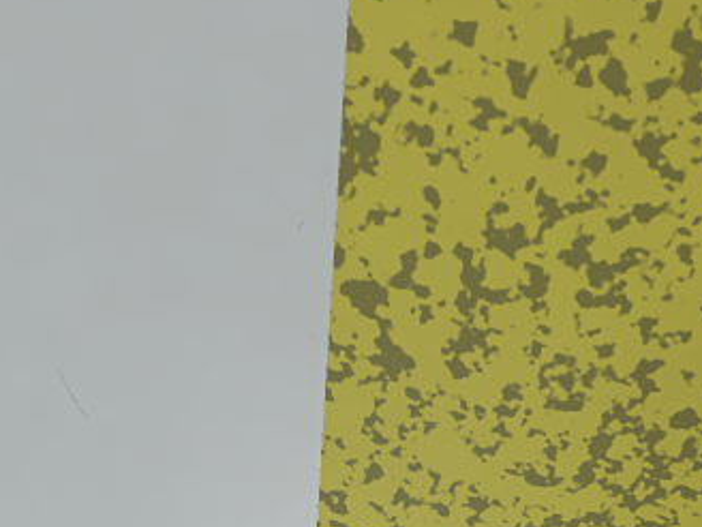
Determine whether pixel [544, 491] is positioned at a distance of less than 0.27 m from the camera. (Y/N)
Y
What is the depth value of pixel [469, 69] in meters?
about 0.164 m
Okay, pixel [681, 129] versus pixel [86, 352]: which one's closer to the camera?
pixel [681, 129]
